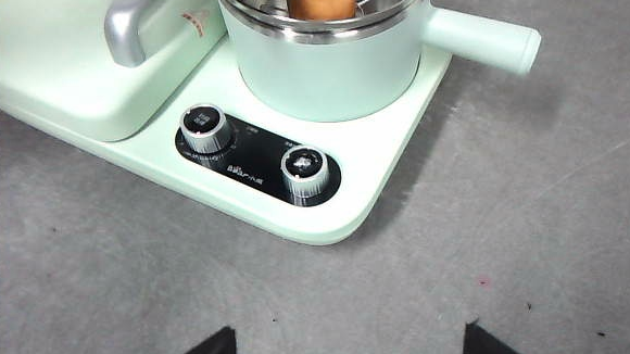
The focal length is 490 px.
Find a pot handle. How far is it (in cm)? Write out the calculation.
Pixel: (490, 41)
Edge pixels: (425, 24), (535, 54)
Apparent size = √((535 - 425)² + (54 - 24)²) = 114 px
Actual size ≈ 7.9 cm
Distance from the camera = focal length · actual size / apparent size = 490 · 7.9 / 114 = 34.0 cm
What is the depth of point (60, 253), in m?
0.391
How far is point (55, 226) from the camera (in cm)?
40.3
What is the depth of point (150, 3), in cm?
35.6
